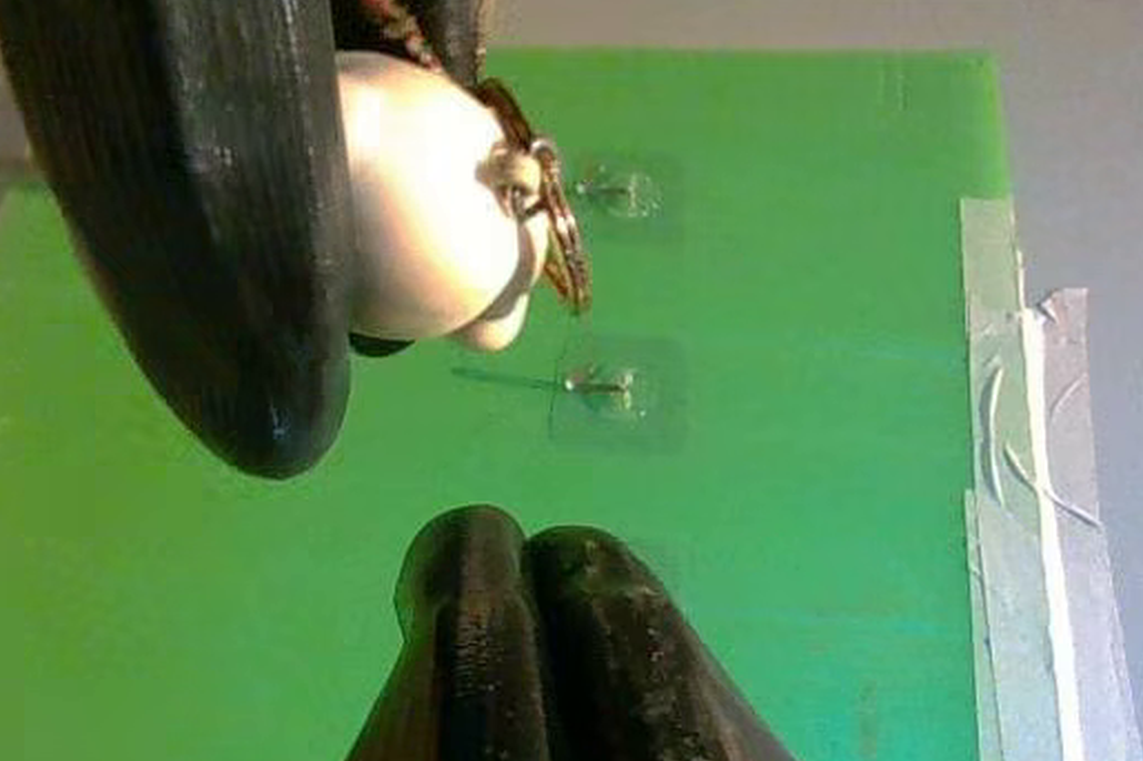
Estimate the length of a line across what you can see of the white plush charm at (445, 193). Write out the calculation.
Real span ≈ 2.6 cm
Endpoints: (438, 73), (454, 336)
Span in pixels = √((454 - 438)² + (336 - 73)²) = 263 px
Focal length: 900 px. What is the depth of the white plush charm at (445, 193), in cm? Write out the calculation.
Depth = focal length × real span / span in pixels = 900 × 2.6 / 263 = 8.9 cm
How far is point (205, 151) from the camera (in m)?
0.064
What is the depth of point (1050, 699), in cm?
33.5
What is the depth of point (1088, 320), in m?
0.397
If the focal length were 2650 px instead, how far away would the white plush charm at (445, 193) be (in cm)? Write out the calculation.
Depth = focal length × real span / span in pixels = 2650 × 2.6 / 263 = 26.2 cm
